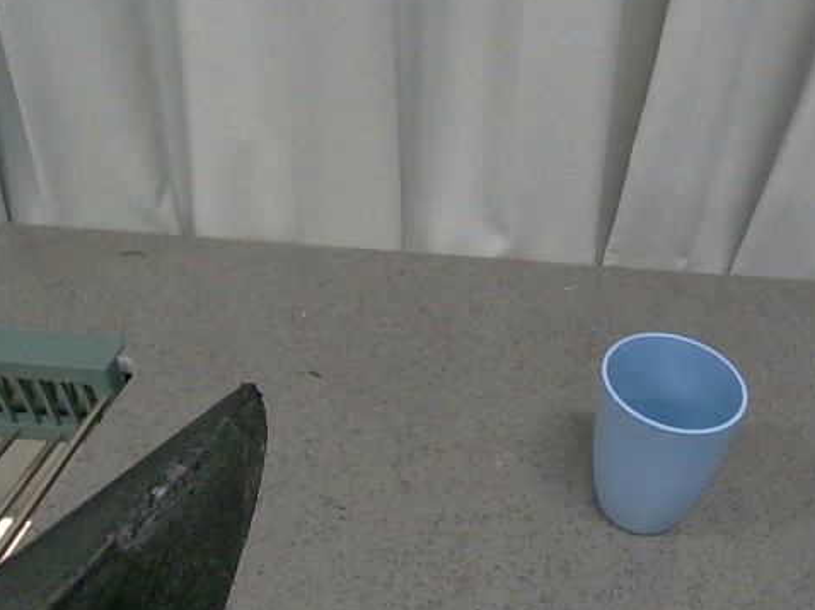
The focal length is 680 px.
Question: Along the gripper's pointing direction, how far is the fingertip plane from the cup? Reply in plain English.
Answer: It's 25 cm.

Question: Is the cup positioned to the left or right of the gripper in this frame? Reply in plain English.
Answer: Confirmed: right.

